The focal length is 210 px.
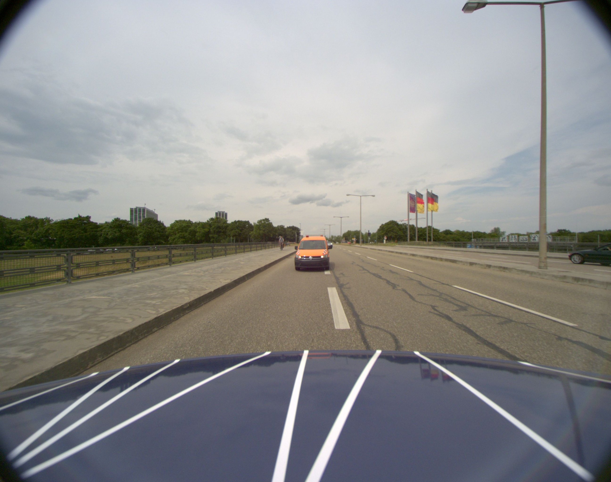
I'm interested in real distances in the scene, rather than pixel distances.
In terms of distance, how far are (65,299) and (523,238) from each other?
2748 inches

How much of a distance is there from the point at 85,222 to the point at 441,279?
369 feet

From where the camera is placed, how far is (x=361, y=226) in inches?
1686

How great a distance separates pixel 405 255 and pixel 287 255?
35.8 ft

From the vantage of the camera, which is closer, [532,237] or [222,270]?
[222,270]

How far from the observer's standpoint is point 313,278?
9.57 meters

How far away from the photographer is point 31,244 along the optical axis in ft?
243

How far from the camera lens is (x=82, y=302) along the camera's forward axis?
516 centimetres

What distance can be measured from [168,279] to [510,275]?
13349mm

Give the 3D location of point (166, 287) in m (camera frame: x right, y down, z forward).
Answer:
(-4.45, 1.39, 6.80)

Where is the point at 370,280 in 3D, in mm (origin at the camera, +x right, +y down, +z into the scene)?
(2612, 1529, 8777)

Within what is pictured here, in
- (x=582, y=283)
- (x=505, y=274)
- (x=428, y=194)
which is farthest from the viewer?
(x=428, y=194)

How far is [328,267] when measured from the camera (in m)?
11.9

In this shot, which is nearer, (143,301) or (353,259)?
(143,301)

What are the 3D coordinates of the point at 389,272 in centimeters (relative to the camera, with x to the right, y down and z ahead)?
(411, 145, 1067)

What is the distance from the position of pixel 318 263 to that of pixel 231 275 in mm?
4559

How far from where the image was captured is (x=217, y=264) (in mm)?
12872

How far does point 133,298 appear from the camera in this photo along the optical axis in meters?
5.57

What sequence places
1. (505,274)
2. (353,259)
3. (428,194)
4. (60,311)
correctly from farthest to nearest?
(428,194) > (353,259) > (505,274) > (60,311)

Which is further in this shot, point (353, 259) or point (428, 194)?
point (428, 194)

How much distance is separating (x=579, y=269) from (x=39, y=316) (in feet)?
68.9

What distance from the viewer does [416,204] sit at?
78.2 metres

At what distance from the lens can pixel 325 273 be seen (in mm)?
11045
